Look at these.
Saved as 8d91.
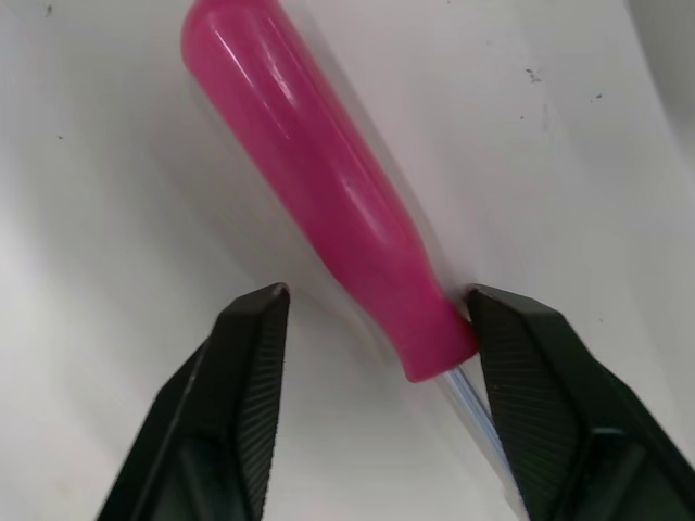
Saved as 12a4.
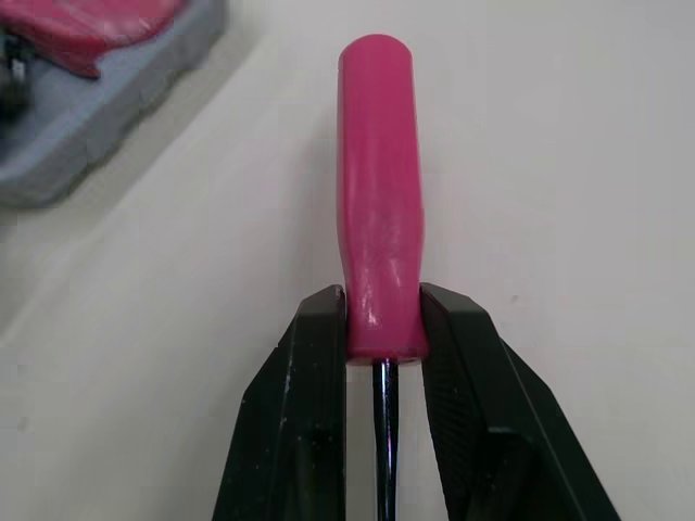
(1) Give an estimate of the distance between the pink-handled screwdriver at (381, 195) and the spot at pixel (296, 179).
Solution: 6.1 cm
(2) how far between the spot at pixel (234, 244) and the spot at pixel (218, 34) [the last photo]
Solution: 9.4 cm
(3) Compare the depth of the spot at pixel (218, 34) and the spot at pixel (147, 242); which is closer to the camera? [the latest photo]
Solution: the spot at pixel (147, 242)
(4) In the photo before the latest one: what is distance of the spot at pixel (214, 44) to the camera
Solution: 7.3 cm
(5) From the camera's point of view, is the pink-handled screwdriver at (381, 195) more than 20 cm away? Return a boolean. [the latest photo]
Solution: false
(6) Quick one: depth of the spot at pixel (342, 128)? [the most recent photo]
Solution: 11.0 cm
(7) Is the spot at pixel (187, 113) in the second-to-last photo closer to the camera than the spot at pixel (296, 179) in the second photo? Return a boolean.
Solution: true
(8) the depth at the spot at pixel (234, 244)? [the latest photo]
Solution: 13.9 cm
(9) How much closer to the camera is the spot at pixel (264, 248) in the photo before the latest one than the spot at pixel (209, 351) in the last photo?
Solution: 2.6 cm
